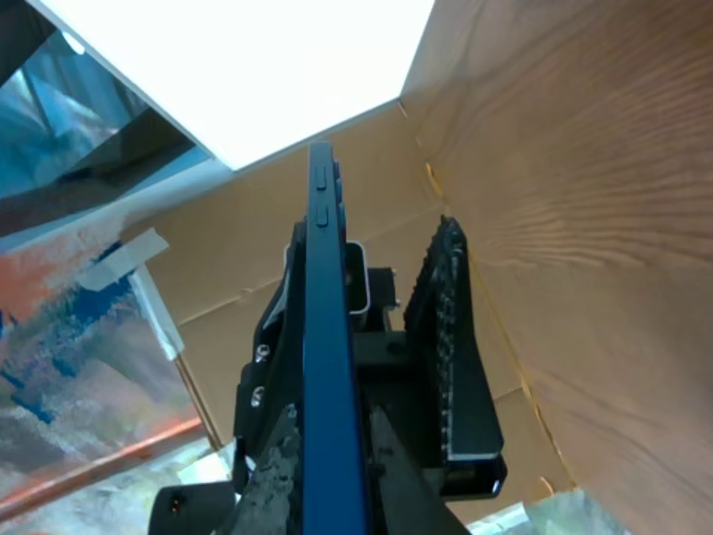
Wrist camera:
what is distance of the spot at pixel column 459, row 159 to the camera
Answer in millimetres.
The depth is 744 mm.
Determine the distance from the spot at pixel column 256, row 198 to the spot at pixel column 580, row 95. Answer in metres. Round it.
Around 0.63 m.
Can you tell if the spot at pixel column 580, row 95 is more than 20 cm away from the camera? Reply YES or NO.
YES.
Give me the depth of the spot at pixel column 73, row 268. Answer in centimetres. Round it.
Its depth is about 89 cm.
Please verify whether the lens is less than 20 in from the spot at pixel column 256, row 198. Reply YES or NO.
NO.
